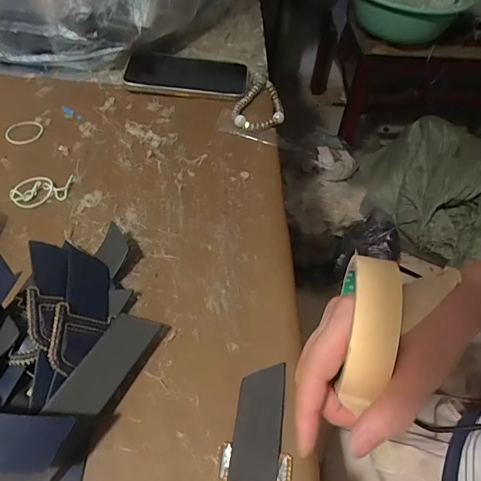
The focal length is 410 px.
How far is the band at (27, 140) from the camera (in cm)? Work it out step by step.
Opposite edges: (4, 137), (44, 128)
Real size ≈ 4.6 cm
Size in the image = √((44 − 4)² + (137 − 128)²) = 41 px
Distance from the camera = focal length × real size / size in the image = 410 × 4.6 / 41 = 46.0 cm
